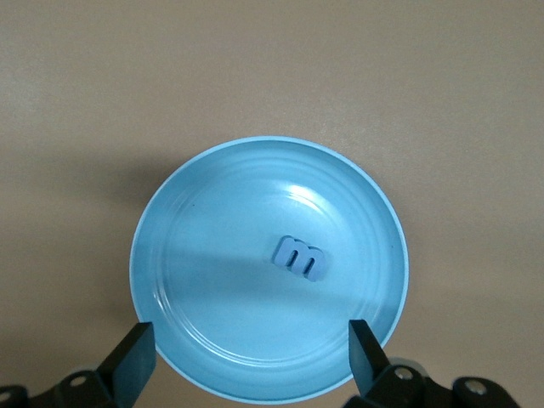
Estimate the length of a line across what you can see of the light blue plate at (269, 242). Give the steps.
True size ≈ 19.4 cm
Edges: (171, 366), (365, 172)
Size in pixels = √((365 − 171)² + (366 − 172)²) = 274 px
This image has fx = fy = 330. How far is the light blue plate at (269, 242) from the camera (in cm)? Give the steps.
Depth = focal length × true size / size in pixels = 330 × 19.4 / 274 = 23.4 cm
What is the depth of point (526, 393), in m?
0.272
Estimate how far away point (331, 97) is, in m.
0.238
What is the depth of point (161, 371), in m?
0.263
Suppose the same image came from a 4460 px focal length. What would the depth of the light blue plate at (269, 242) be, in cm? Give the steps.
Depth = focal length × true size / size in pixels = 4460 × 19.4 / 274 = 315.8 cm
